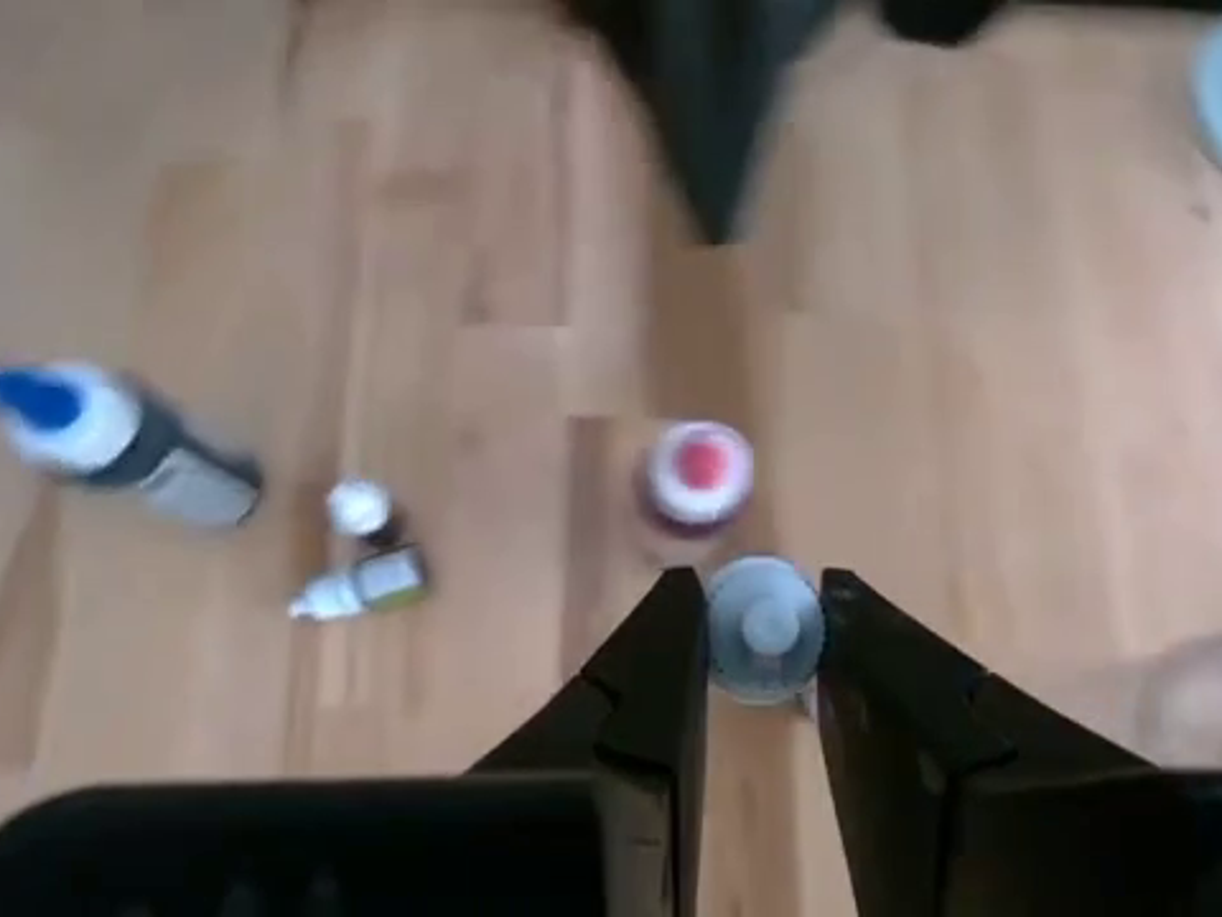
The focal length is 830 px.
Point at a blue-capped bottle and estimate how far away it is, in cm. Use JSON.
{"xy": [92, 429], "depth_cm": 22.7}
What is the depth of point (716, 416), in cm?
34.4
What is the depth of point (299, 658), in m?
0.306
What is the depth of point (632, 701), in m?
0.069
